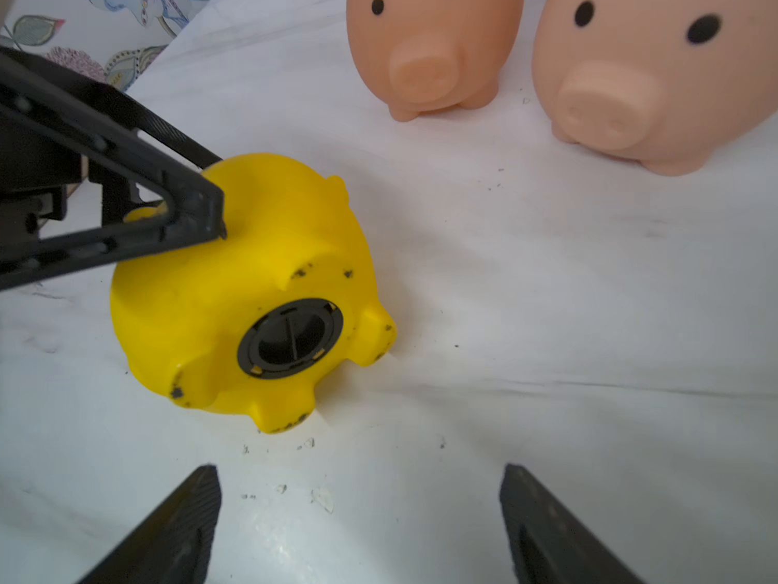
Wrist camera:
Am I, at my fingertips, closer than 0.4 meters to the pig at x=432, y=43? Answer: Yes.
Check: the yellow piggy bank at x=242, y=313 lies to the left of the end effector? Answer: Yes.
How far should the end effector advance along its axis to be level with the yellow piggy bank at x=242, y=313? (Unit: meters) Answer: 0.036 meters.
